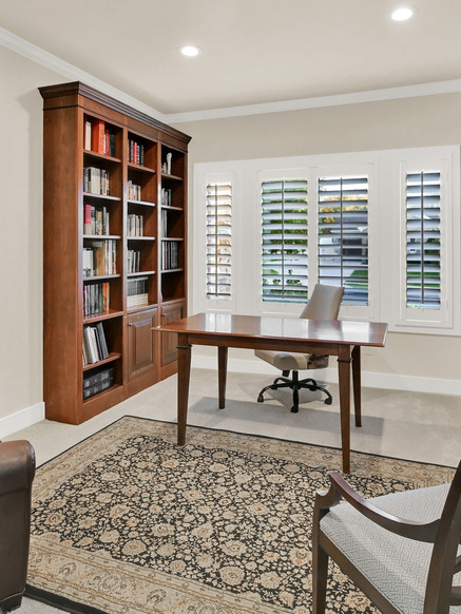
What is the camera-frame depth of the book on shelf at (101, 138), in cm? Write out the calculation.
Opposite edges: (99, 121), (99, 153)
Physical size parallel to the image plane ~ 26.7 cm
Size in the image = 153 - 121 = 32 px
Focal length ~ 460 px
Distance = focal length * physical size / size in the image = 460 * 26.7 / 32 = 383.8 cm
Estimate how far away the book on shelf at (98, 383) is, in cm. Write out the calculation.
Opposite edges: (113, 366), (84, 399)
Physical size parallel to the image plane ~ 36.5 cm
Size in the image = sqrt((113 - 84)**2 + (399 - 366)**2) = 44 px
Distance = focal length * physical size / size in the image = 460 * 36.5 / 44 = 381.6 cm
